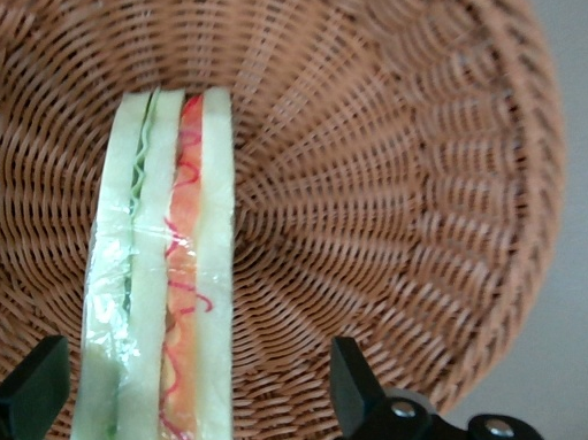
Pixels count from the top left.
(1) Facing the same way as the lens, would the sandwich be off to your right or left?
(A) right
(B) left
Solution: B
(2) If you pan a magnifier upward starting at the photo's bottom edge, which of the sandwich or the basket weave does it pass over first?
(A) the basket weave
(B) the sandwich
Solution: B
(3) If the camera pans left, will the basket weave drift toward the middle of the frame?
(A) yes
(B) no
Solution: B
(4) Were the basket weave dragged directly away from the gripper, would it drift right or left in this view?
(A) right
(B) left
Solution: A
